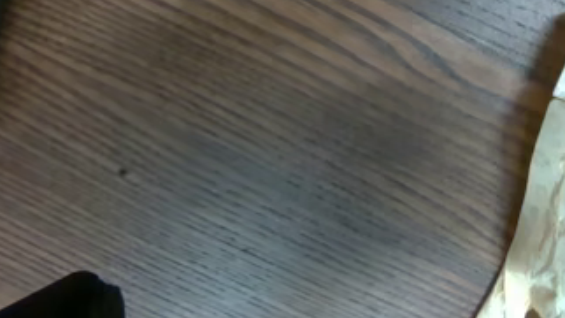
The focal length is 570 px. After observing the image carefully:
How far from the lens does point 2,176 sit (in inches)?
9.28

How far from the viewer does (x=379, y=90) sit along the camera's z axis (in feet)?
0.642

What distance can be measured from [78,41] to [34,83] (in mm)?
23

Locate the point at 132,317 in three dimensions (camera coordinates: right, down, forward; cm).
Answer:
(-5.7, 6.1, 24.3)

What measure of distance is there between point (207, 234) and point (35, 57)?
8.8 cm

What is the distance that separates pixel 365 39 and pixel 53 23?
11.0 centimetres

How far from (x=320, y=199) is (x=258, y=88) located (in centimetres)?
4.6

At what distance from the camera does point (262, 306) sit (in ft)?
0.754

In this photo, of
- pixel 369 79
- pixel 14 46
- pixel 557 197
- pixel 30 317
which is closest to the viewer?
pixel 30 317

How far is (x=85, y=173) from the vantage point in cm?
22.8

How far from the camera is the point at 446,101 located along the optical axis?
19.2 cm

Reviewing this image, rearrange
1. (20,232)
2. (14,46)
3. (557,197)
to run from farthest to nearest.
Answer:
(20,232) > (14,46) > (557,197)

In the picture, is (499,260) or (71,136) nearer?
(499,260)

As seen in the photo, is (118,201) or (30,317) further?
(118,201)

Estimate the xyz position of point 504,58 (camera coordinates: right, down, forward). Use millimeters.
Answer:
(76, -34, 183)

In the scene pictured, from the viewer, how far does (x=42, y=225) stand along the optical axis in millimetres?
239

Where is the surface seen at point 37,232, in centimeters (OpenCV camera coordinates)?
(-9.1, 2.7, 24.0)

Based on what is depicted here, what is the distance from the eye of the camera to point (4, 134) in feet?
0.756

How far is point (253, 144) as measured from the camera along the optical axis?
0.693 feet

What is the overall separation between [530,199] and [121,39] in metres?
0.153

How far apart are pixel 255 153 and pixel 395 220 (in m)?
0.057

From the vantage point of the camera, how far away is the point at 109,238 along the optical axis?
0.234 metres

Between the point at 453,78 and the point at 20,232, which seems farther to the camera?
the point at 20,232
